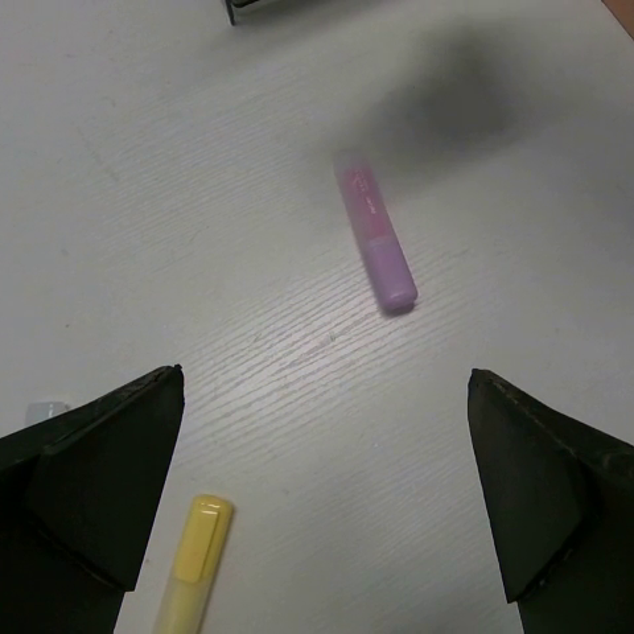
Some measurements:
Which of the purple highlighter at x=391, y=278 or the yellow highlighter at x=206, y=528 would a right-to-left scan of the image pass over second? the yellow highlighter
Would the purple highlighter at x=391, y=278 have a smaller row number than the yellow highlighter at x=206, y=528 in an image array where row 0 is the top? yes
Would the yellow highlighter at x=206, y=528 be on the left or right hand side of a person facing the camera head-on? right
